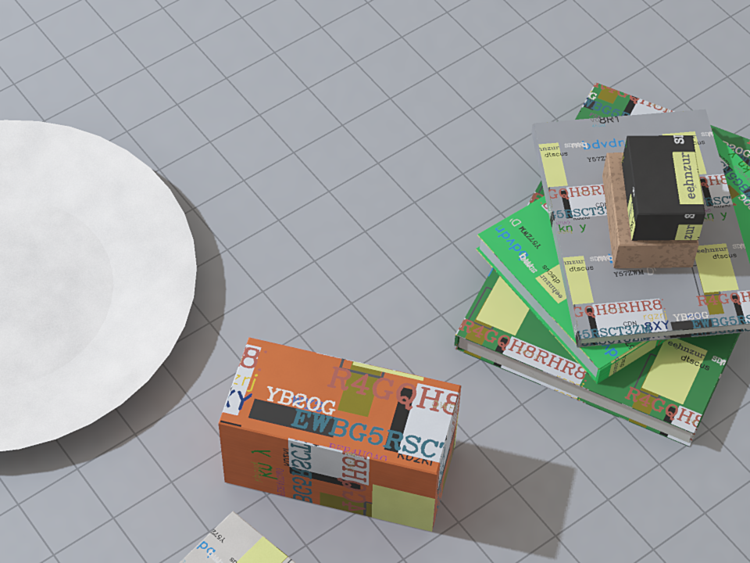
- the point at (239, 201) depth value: 124 cm
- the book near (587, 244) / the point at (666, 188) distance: 7 cm
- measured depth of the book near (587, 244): 117 cm
